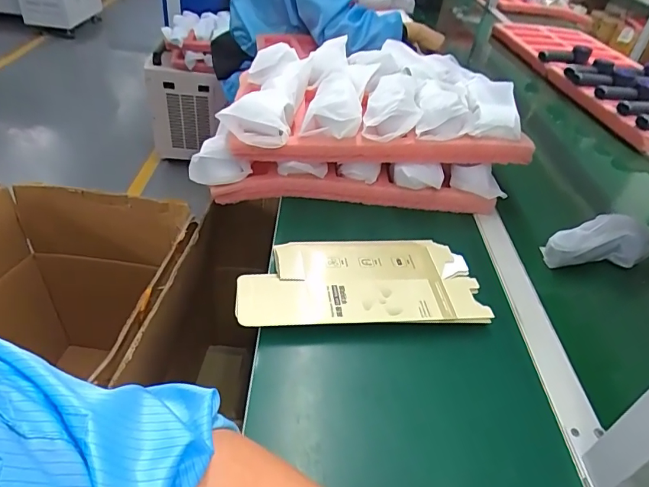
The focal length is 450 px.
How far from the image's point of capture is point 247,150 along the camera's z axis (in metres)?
0.604

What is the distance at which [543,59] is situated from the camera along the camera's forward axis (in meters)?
1.252

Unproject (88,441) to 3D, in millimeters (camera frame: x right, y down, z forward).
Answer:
(-119, 101, 228)

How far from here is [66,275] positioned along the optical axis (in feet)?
3.565

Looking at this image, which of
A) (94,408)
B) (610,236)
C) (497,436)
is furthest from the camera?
(610,236)

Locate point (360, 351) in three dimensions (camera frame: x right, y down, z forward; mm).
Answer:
(38, 114, 477)

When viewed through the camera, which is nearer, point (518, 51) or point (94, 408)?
point (94, 408)

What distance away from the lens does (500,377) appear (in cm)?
48.3

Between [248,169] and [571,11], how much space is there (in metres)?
1.902

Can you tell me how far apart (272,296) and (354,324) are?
0.100 meters

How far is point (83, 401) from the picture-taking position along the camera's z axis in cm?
24.0

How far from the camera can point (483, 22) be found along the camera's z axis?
1833mm

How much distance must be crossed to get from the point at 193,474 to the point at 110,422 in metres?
0.063

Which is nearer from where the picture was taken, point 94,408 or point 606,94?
point 94,408

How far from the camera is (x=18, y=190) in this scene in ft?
3.089

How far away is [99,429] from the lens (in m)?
0.237

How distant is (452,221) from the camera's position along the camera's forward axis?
2.246ft

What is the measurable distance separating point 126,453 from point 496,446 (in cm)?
36.9

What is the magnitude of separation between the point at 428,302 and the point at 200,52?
5.038 feet

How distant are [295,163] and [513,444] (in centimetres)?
43.3

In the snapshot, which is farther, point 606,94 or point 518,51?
point 518,51

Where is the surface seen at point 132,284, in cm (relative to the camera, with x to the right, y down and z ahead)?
(-47.2, 10.1, 110.6)

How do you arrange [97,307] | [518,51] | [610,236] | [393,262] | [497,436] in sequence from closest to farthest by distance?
[497,436], [393,262], [610,236], [97,307], [518,51]
